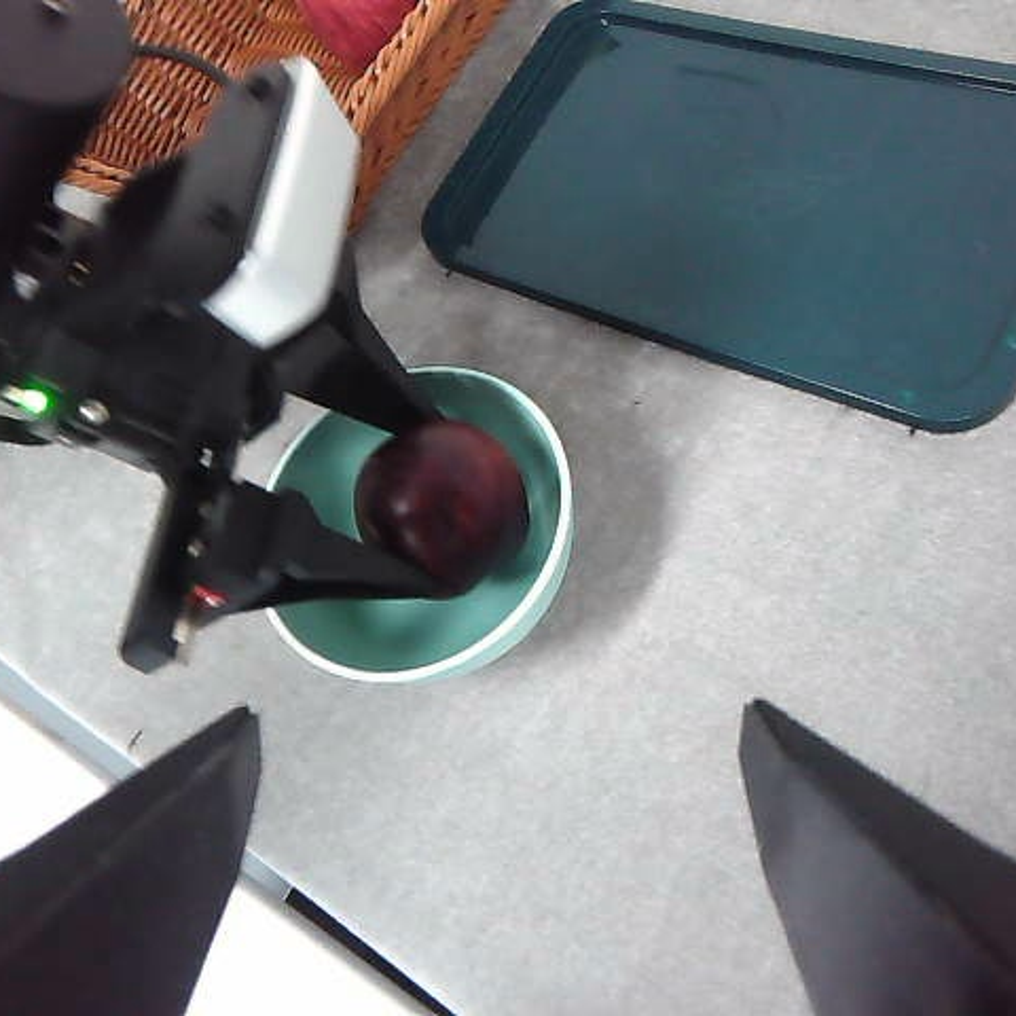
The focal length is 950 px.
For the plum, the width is 60 millimetres.
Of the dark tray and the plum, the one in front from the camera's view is the plum.
